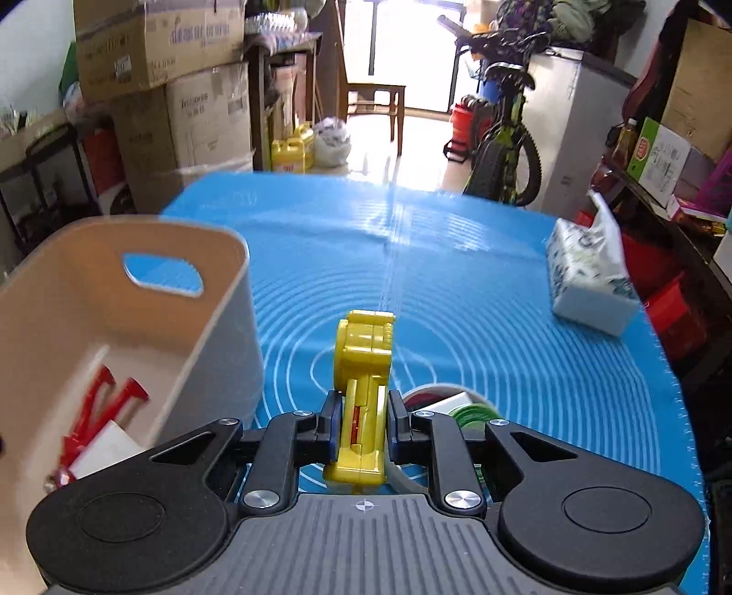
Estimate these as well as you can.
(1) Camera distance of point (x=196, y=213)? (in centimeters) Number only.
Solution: 41.9
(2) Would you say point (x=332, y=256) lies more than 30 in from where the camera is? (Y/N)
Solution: N.
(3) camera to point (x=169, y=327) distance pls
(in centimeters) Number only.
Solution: 24.9
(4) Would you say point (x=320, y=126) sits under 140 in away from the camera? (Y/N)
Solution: Y.
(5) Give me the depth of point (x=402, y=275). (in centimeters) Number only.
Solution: 34.5
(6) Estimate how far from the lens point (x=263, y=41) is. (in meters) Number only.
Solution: 0.796
